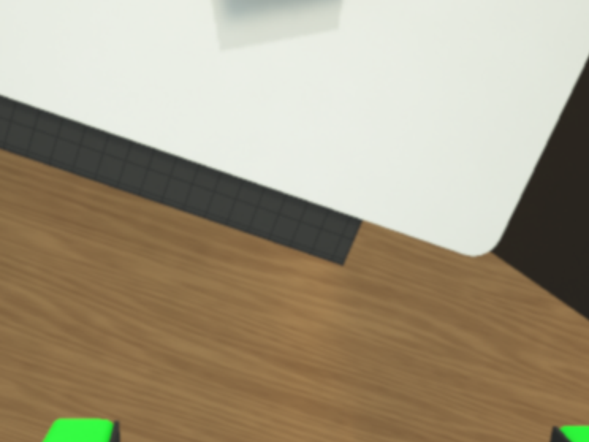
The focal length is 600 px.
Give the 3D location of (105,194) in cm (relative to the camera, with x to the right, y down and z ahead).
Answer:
(-36.7, -5.2, 112.8)

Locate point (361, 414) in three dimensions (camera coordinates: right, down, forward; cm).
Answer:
(14.1, 41.6, 134.1)

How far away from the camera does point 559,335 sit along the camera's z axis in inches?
53.26

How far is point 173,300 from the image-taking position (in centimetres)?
120.8

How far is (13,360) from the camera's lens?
1193 mm

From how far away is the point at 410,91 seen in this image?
0.842ft

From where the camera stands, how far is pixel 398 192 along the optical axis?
0.268 metres

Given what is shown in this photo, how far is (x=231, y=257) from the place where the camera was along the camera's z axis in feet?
3.940

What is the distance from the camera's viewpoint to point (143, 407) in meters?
1.264

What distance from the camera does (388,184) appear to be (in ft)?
0.874

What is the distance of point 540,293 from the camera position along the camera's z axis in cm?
132.0
